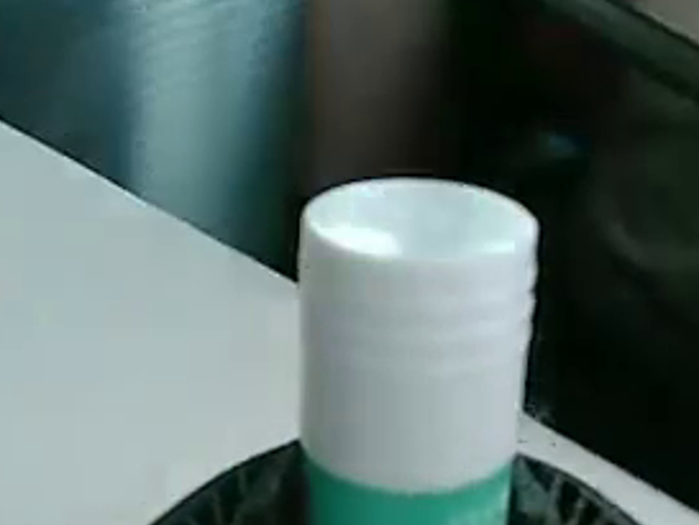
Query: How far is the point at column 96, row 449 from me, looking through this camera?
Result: 52.7 cm from the camera.
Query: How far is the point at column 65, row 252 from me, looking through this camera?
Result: 63.0 cm from the camera.
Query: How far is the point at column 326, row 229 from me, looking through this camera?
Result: 11.7 cm from the camera.
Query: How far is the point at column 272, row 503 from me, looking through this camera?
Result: 12.2 cm from the camera.
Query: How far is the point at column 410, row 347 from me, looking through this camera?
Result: 11.6 cm from the camera.
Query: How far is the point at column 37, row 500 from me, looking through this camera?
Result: 50.0 cm from the camera.
